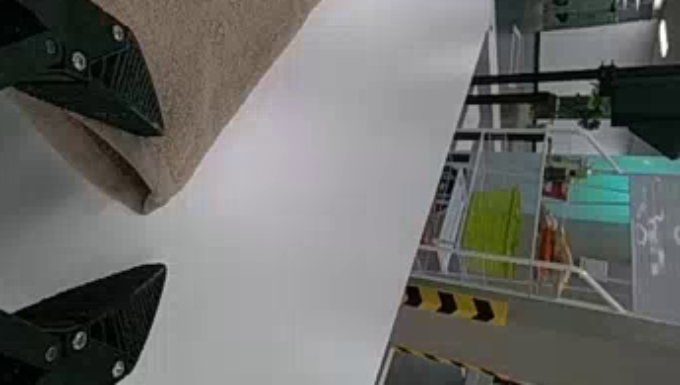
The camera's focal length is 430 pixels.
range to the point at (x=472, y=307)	2.303 meters.
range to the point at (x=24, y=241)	0.171 meters.
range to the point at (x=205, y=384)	0.273 meters.
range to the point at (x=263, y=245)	0.318 meters.
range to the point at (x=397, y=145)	0.556 meters.
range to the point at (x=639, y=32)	10.359 meters.
